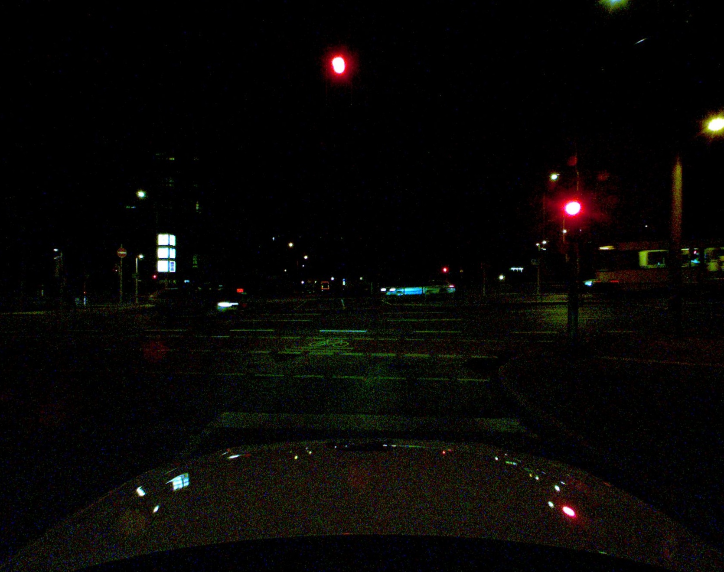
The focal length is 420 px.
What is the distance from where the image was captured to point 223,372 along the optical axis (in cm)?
713

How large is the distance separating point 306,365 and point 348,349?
7.03 feet

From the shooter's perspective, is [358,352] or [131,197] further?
[131,197]

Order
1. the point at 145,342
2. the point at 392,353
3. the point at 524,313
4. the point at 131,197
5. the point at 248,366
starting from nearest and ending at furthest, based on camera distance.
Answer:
1. the point at 248,366
2. the point at 392,353
3. the point at 145,342
4. the point at 524,313
5. the point at 131,197

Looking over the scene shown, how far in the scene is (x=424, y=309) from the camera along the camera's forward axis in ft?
72.1

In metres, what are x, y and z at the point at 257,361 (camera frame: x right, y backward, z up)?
(-2.06, -8.18, -1.47)

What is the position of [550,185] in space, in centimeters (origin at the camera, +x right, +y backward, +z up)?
(2251, -5092, 1186)

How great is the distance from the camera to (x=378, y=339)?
1157 centimetres

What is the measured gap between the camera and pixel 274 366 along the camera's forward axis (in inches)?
308

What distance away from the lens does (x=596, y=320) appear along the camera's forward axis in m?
15.7

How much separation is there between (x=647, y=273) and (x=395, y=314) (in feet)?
54.9

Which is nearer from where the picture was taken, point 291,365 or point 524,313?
point 291,365

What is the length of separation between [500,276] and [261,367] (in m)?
57.2

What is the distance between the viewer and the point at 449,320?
16.3 m

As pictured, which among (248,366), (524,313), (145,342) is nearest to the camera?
(248,366)

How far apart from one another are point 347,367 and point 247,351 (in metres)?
2.79

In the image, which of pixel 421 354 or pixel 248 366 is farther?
pixel 421 354

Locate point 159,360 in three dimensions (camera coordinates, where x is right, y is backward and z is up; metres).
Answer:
(-4.04, -8.29, -1.47)

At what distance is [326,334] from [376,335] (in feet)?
4.94

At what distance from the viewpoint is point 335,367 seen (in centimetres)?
773

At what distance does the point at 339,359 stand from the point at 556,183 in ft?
160

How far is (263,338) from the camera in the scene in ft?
38.0

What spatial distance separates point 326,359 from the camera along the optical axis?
337 inches
